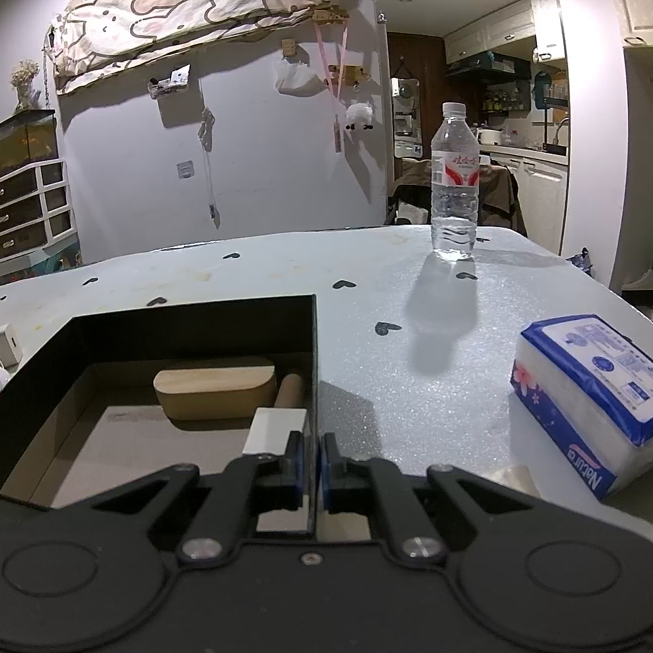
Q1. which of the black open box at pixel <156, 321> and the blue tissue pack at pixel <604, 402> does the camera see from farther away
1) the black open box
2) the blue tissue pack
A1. 1

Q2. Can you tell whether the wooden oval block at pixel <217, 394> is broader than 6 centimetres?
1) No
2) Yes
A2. 1

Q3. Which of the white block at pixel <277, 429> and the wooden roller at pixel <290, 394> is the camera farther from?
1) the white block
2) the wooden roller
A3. 2

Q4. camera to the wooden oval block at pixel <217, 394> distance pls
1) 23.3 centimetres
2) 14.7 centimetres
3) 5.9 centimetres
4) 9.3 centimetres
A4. 1

